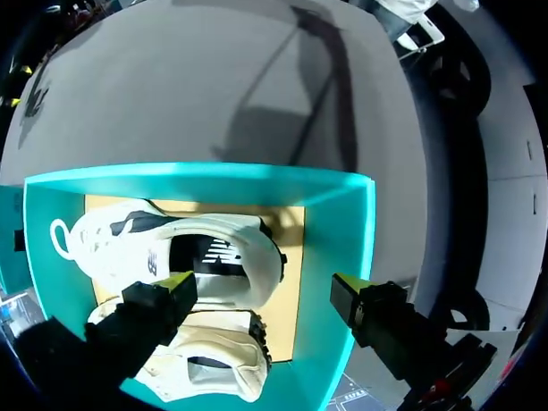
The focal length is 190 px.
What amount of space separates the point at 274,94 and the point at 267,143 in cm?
8.3

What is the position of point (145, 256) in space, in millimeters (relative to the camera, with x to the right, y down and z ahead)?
(-105, 42, 125)

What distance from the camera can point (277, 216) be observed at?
0.244 meters

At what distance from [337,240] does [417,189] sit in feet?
0.903

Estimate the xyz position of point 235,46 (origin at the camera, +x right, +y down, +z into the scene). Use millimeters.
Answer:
(-67, -279, 240)

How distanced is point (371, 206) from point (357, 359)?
38.2 cm

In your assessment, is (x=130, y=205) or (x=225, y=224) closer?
(x=225, y=224)

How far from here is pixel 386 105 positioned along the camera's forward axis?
284 mm

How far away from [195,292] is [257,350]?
14.0cm

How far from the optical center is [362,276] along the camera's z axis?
11.7 cm

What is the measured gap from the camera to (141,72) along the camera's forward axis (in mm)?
214

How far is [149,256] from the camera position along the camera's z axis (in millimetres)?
124

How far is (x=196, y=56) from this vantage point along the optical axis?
23.0cm

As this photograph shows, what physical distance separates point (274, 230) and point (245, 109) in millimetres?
174

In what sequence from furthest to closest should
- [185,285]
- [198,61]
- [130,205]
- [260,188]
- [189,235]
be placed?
[198,61]
[130,205]
[189,235]
[260,188]
[185,285]

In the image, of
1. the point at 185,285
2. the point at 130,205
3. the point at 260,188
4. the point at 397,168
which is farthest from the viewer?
the point at 397,168

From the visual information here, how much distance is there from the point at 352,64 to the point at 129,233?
1.453ft

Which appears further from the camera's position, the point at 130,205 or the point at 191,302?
the point at 130,205

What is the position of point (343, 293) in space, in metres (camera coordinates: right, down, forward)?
(0.036, 0.045, 0.086)

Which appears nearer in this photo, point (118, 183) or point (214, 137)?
point (118, 183)

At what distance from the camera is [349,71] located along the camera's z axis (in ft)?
0.900

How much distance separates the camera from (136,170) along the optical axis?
0.309 feet

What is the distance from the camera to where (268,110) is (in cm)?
24.8
